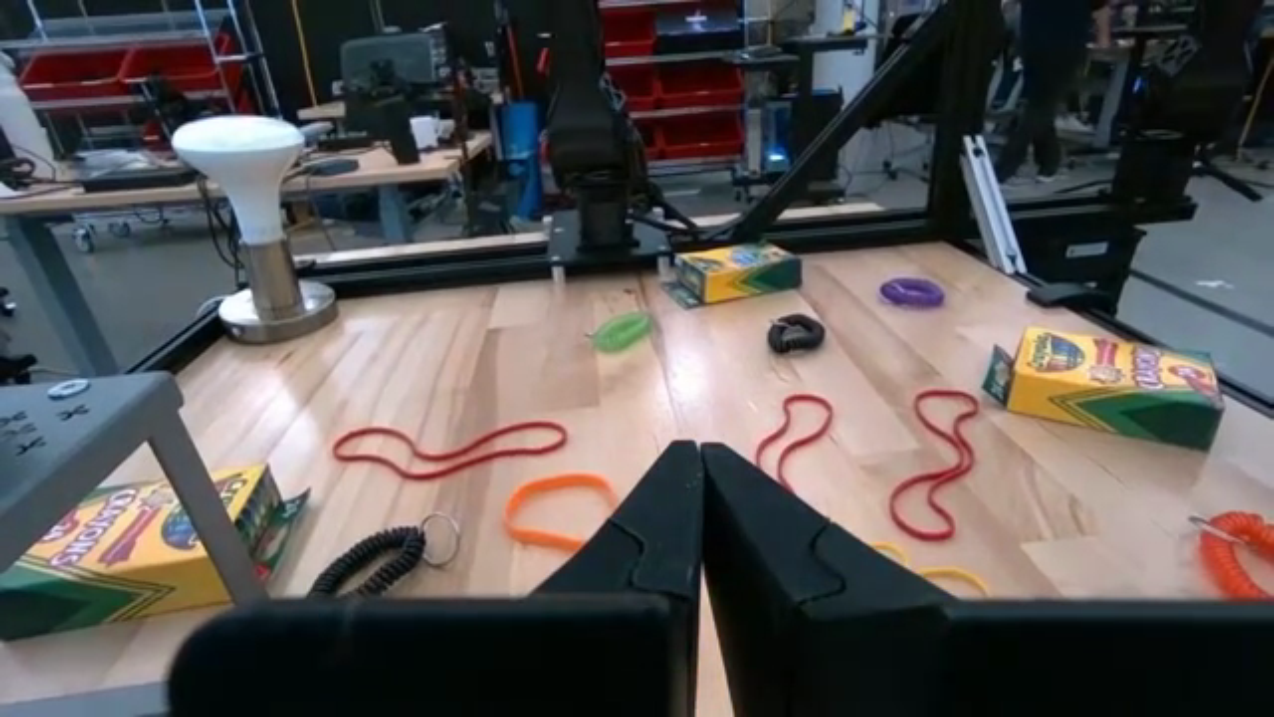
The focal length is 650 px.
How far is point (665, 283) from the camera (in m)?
0.623
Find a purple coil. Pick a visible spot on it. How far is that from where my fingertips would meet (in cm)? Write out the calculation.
Where the fingertips would meet: at (701, 477), depth ≈ 11.0 cm
Purple coil: at (908, 291), depth ≈ 54.9 cm
Forward = object depth − fingertip depth = 54.9 − 11.0 = 43.9 cm
Right of the fingertips ≈ 21.8 cm
Down from the fingertips ≈ -8.1 cm
Total distance = √(forward² + right² + down²) = √(43.9² + 21.8² + (-8.1)²) = 49.7 cm
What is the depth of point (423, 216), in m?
2.440
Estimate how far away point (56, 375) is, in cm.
237.6
